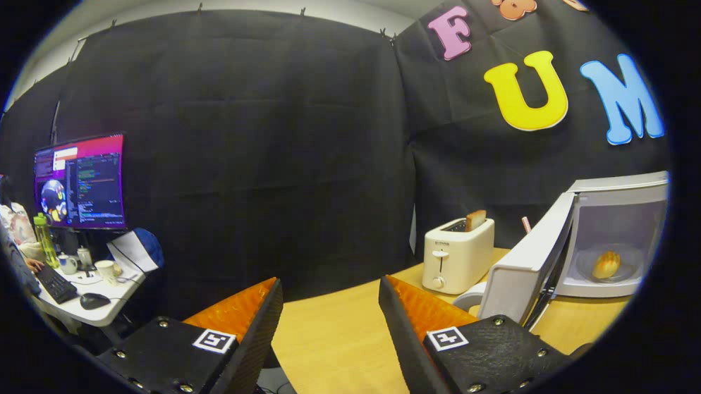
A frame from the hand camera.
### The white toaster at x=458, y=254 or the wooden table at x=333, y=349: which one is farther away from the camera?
white toaster

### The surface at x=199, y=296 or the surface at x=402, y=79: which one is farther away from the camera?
surface at x=402, y=79

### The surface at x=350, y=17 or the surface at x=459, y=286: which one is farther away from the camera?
surface at x=350, y=17

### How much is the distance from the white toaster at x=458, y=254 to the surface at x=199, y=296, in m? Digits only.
0.756

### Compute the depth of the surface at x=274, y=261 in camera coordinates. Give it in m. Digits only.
0.690

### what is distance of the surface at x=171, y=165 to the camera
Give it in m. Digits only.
0.547

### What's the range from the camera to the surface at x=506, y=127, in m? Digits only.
0.581

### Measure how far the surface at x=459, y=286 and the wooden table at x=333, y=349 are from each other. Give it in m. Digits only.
0.277

